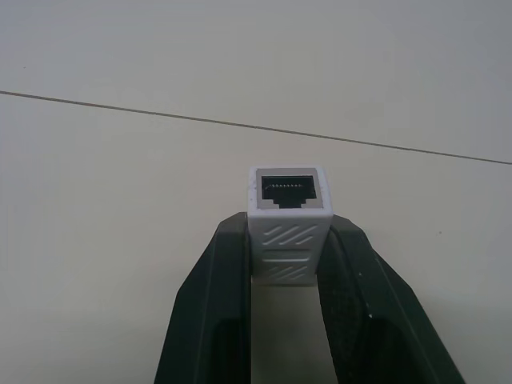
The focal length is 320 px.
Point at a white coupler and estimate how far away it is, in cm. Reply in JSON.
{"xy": [288, 214], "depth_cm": 7.5}
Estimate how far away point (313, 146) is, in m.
0.141
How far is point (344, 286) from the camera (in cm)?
6.7
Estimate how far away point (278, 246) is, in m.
0.083
